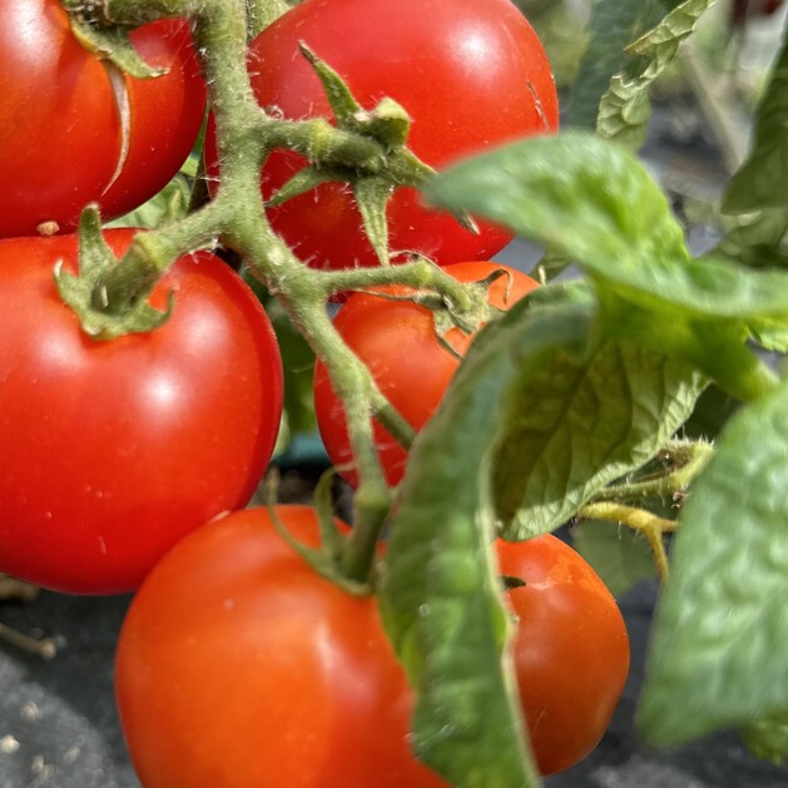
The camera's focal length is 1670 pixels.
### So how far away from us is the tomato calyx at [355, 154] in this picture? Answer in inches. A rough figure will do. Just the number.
13

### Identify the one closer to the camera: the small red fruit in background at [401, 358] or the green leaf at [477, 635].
green leaf

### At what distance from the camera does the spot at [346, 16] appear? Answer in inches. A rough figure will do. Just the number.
14

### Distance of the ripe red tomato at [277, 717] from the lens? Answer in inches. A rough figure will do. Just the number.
11

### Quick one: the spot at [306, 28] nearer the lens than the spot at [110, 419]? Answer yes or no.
no

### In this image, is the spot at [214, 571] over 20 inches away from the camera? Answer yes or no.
no

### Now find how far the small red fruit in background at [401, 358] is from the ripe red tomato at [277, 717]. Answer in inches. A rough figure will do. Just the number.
3

